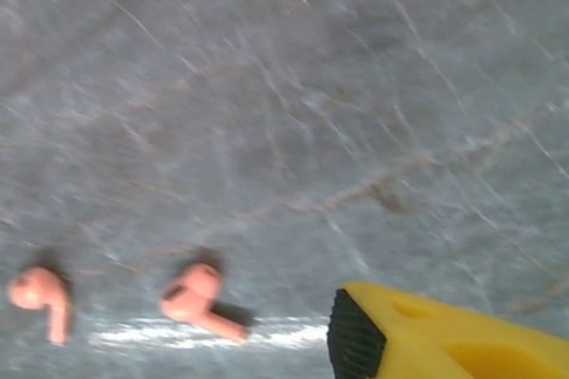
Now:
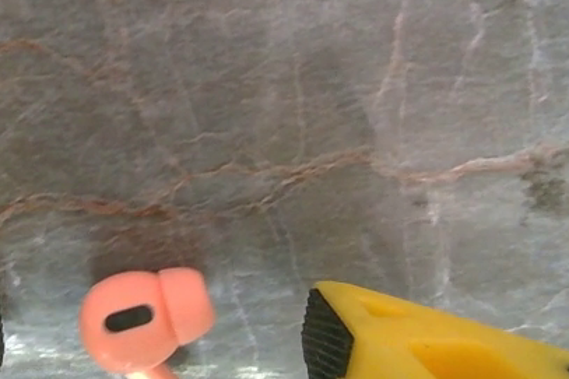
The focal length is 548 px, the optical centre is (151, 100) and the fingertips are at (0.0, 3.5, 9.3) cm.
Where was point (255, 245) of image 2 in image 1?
[251, 258]
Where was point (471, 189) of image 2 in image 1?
[348, 209]
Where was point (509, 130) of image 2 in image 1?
[349, 174]
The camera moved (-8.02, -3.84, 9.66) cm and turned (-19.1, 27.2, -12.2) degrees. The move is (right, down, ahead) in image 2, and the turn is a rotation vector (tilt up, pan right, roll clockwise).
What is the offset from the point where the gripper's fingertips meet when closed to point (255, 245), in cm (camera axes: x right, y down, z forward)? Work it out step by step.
In image 1: (251, 258)
Lens distortion: small
Without the rotation = (251, 258) rotated by (19.1, -27.2, 12.2) degrees = (-31, 60)
Disparity in x = -31 - 255 = -286 px
Pixels from centre = -31 - 151 = -182 px
Depth = (focal length × move right - pixels from centre × move ahead) / disparity = (548 × (-8.02) - (-182) × 9.66) / (-286) = (-4394.96 - (-1758.12)) / (-286) = -2636.84 / (-286) = 9.2 cm
Right of the camera = (x - centre x) × depth / focal length = (255 - 151) × 9.2 / 548 = 1.7 cm
Down from the camera = (y - centre y) × depth / focal length = (245 - 100) × 9.2 / 548 = 2.4 cm
From the fingertips = (right, down, depth) - fingertips = (1.7, 2.4, 9.2) - (0.0, 3.5, 9.3) = (1.7, -1.1, -0.1) cm
Between the fingers? maybe
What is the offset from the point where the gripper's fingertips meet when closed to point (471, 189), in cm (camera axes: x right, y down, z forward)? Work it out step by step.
In image 1: (348, 209)
Lens distortion: small
Without the rotation = (348, 209) rotated by (19.1, -27.2, 12.2) degrees = (72, 31)
Disparity in x = 72 - 471 = -399 px
Pixels from centre = 72 - 151 = -79 px
Depth = (focal length × move right - pixels from centre × move ahead) / disparity = (548 × (-8.02) - (-79) × 9.66) / (-399) = (-4394.96 - (-763.14)) / (-399) = -3631.82 / (-399) = 9.1 cm
Right of the camera = (x - centre x) × depth / focal length = (471 - 151) × 9.1 / 548 = 5.3 cm
Down from the camera = (y - centre y) × depth / focal length = (189 - 100) × 9.1 / 548 = 1.5 cm
From the fingertips = (right, down, depth) - fingertips = (5.3, 1.5, 9.1) - (0.0, 3.5, 9.3) = (5.3, -2.0, -0.2) cm
Between the fingers? no
